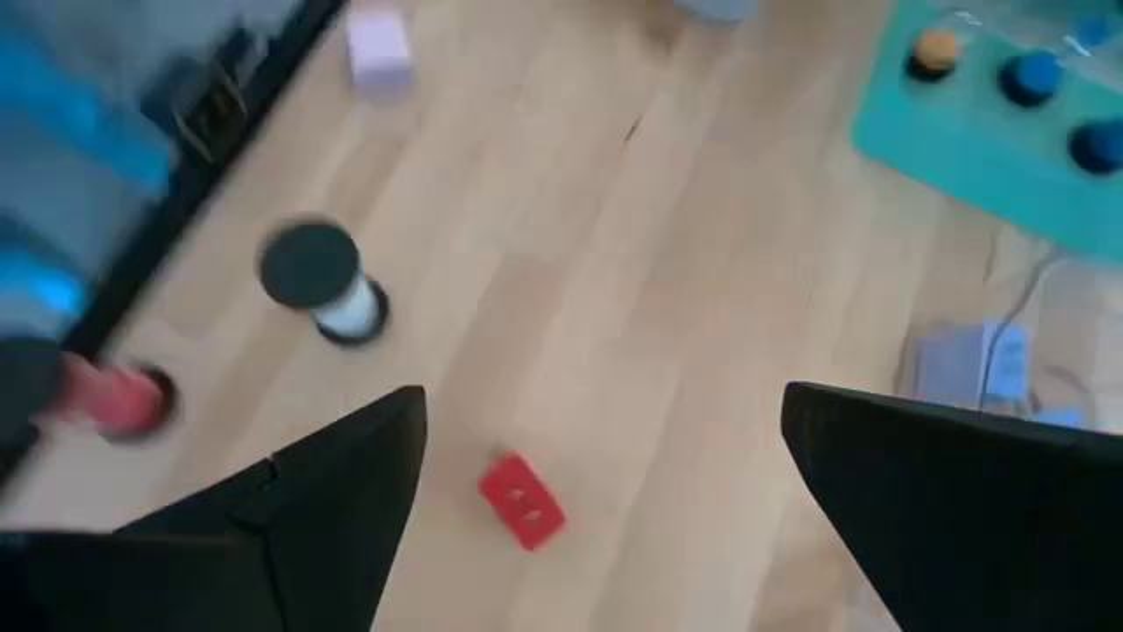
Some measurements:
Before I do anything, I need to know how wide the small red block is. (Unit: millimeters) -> 32 millimetres
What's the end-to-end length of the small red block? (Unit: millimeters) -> 54 millimetres
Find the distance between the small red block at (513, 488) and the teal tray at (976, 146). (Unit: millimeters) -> 448 millimetres
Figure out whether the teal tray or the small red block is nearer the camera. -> The small red block
